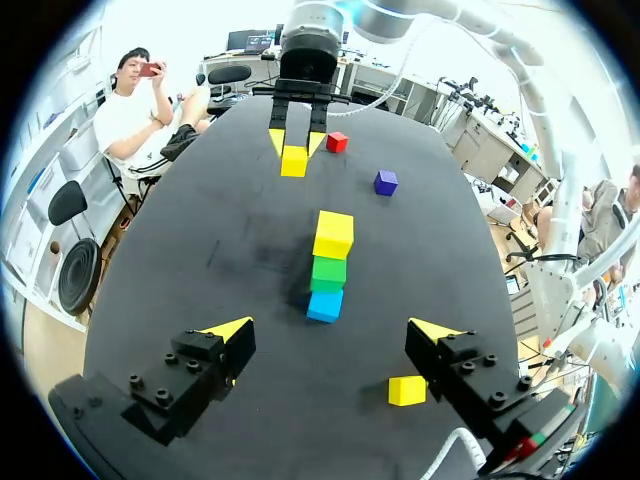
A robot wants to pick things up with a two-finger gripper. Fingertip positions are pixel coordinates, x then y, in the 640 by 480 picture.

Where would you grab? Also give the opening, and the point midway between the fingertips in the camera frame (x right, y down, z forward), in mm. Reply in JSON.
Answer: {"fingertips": [[365, 184], [401, 194]], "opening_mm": 69, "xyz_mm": [94, -95, 347]}

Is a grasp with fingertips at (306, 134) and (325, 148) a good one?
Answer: No

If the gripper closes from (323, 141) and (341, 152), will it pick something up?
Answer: Yes

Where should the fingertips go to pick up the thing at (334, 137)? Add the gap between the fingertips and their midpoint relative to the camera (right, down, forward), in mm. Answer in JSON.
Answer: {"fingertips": [[321, 142], [350, 149]], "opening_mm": 61, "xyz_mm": [13, -204, 400]}

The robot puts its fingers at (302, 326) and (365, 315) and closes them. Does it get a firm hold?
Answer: No

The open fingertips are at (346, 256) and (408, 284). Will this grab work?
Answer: No

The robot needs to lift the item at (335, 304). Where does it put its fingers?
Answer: [[300, 257], [356, 265]]

